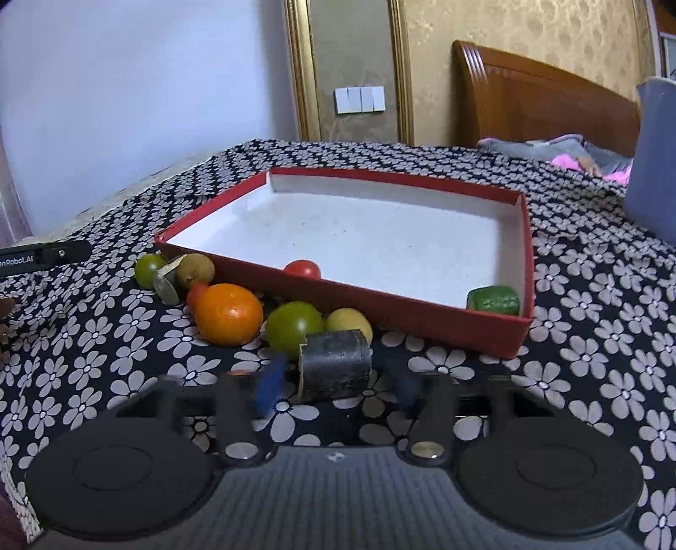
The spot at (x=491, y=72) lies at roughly 36.6 inches from the camera.
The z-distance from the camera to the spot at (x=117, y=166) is 31.9 inches.
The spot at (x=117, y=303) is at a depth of 9.2 inches.
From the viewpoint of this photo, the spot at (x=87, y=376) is 6.6 inches away.
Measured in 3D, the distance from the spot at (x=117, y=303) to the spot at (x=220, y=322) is 5.4 inches.
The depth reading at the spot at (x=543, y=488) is 1.5 inches.
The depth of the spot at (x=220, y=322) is 7.1 inches.
